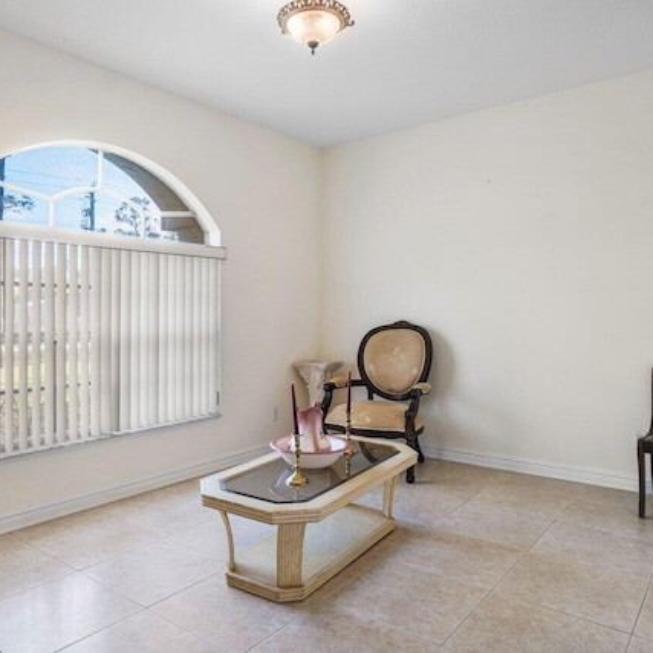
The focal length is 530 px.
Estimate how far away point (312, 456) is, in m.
2.63
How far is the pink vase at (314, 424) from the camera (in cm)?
271.7
